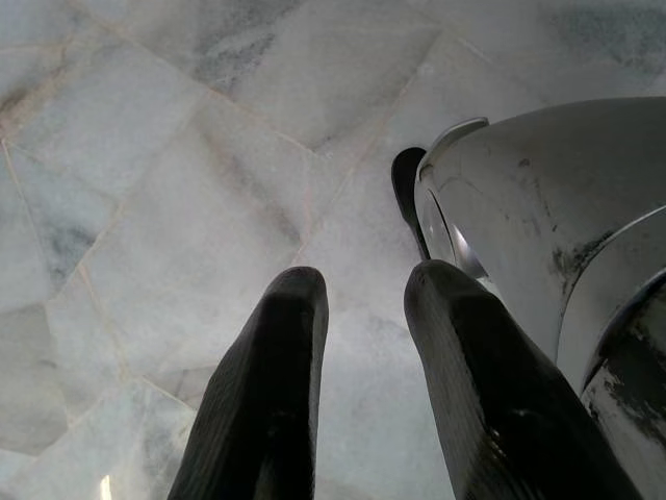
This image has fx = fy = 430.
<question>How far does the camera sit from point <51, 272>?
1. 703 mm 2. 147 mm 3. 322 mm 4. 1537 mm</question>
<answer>1</answer>
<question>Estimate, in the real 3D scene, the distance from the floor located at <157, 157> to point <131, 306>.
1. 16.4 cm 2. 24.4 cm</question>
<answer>2</answer>
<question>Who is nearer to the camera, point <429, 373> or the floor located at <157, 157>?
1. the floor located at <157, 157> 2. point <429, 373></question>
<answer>2</answer>
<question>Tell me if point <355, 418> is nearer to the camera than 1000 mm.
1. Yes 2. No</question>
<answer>1</answer>
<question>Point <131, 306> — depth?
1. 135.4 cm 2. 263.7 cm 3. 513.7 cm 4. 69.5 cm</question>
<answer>4</answer>
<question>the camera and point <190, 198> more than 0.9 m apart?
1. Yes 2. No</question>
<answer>2</answer>
